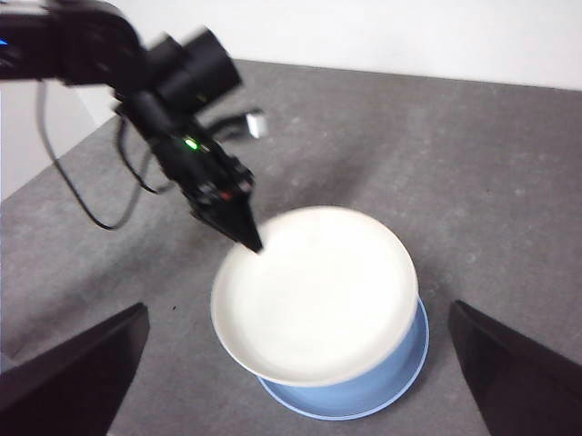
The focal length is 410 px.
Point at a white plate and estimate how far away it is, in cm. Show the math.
Position in the image: (310, 312)
Opposite edges: (237, 360), (394, 235)
Apparent span = √((394 - 237)² + (360 - 235)²) = 201 px
Physical span ≈ 18.7 cm
Depth = focal length · physical span / apparent span = 410 · 18.7 / 201 = 38.1 cm
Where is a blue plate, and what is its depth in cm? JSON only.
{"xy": [362, 395], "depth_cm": 41.6}
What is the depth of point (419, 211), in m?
0.58
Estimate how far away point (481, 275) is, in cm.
49.1
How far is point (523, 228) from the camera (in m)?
0.53
